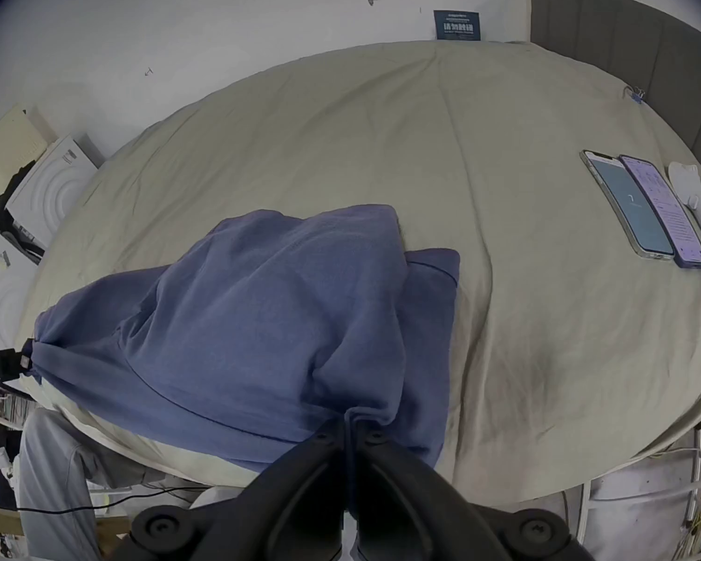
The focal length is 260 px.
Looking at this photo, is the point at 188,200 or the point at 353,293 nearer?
the point at 353,293

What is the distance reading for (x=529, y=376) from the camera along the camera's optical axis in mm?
122

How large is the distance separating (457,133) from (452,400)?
263mm

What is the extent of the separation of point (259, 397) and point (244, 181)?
24.7 cm

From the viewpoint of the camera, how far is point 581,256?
0.15 metres

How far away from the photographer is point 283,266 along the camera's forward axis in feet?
0.47

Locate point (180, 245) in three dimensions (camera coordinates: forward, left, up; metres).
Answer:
(0.246, 0.181, 0.042)

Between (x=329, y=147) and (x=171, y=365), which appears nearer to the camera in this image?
(x=171, y=365)

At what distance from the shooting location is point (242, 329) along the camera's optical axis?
5.16 inches

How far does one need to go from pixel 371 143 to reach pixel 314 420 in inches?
10.26

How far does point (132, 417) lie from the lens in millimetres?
138

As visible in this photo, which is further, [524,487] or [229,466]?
[229,466]

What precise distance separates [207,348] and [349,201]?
0.512 ft

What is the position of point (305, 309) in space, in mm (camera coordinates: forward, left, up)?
(129, 22, -14)

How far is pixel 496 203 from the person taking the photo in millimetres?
188

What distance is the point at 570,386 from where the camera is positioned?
112 millimetres

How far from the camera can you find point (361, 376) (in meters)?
0.10

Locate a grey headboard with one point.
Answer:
(683, 74)
